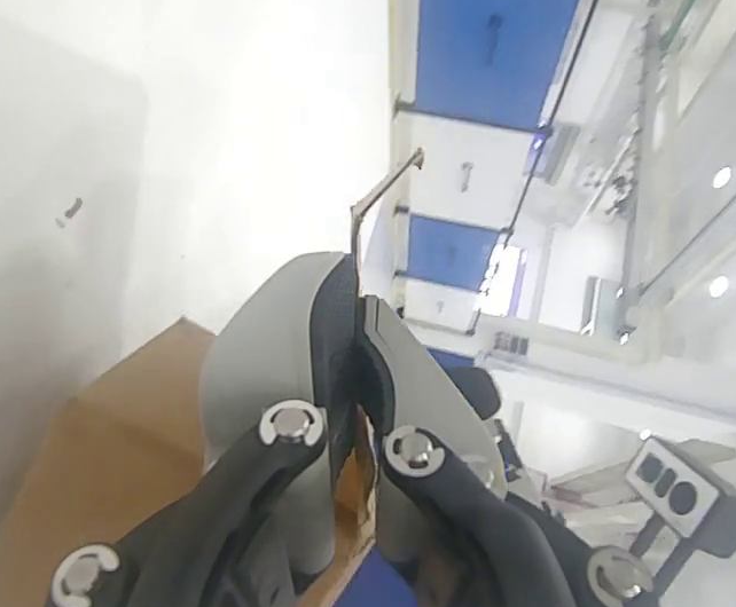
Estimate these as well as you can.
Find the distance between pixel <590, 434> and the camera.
6983 millimetres
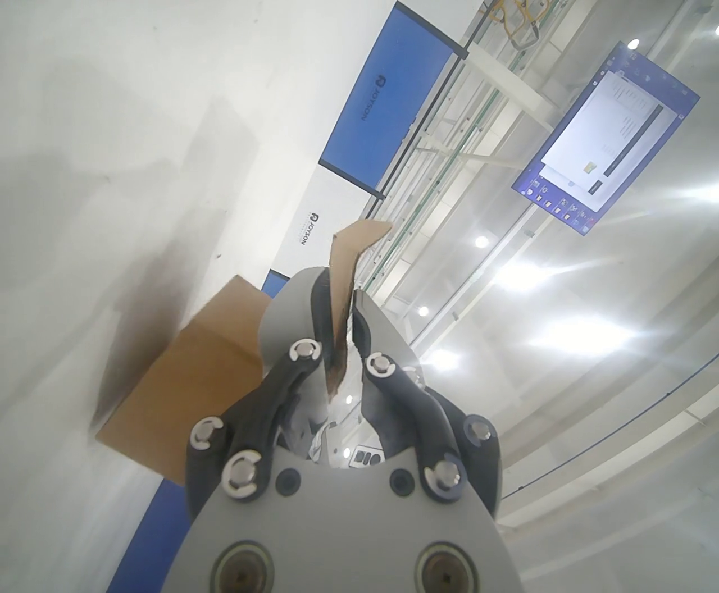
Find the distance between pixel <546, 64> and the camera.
3287 millimetres
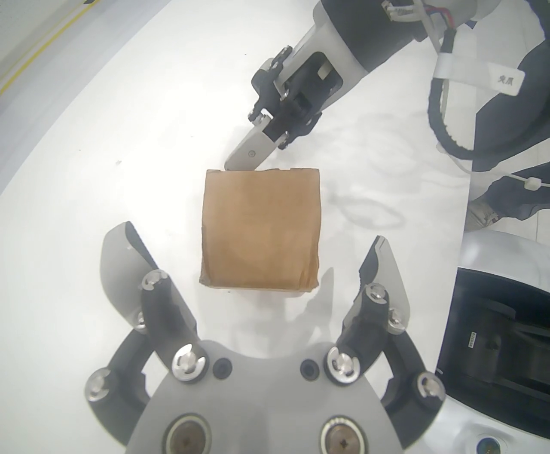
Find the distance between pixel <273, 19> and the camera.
344 millimetres
